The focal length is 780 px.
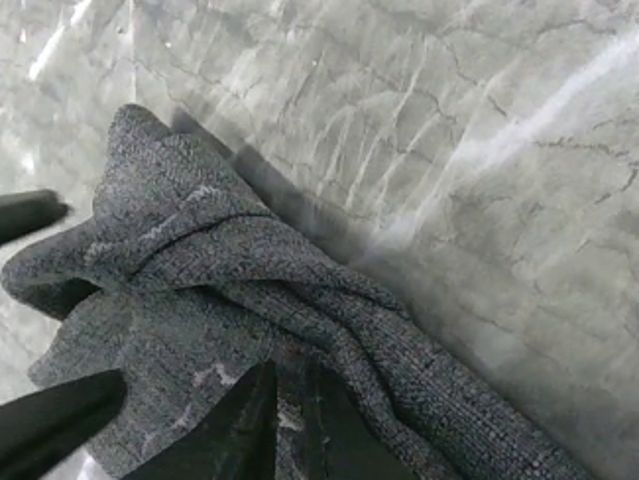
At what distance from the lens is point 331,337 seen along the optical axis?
13.7 cm

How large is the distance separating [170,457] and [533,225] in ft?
0.212

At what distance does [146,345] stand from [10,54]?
11.4 centimetres

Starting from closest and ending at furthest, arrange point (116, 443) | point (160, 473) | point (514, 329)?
point (160, 473) < point (514, 329) < point (116, 443)

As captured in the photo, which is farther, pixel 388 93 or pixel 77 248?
pixel 77 248

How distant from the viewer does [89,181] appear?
0.688 feet

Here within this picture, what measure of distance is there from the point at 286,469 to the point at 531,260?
0.065 meters

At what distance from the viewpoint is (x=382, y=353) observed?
0.134m

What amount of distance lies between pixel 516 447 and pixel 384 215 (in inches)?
1.82

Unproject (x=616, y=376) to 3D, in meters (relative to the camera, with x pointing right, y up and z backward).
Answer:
(0.045, -0.021, -0.115)

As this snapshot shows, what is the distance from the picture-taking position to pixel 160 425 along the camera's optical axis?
0.165 m

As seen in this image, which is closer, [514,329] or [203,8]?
[514,329]

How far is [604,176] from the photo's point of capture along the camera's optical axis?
0.364ft

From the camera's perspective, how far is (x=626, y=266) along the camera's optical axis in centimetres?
11.1

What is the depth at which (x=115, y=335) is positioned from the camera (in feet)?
0.534

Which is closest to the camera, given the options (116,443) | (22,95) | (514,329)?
(514,329)

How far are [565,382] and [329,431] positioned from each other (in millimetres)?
40

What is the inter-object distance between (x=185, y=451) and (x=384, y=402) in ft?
0.146

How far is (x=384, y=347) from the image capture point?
0.134 meters

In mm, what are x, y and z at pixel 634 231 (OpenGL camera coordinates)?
(44, 1, -109)

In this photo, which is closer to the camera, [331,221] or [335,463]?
[335,463]

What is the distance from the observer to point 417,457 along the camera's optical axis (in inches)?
5.03

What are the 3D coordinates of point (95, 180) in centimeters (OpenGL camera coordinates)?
(-6.0, 1.6, -20.7)
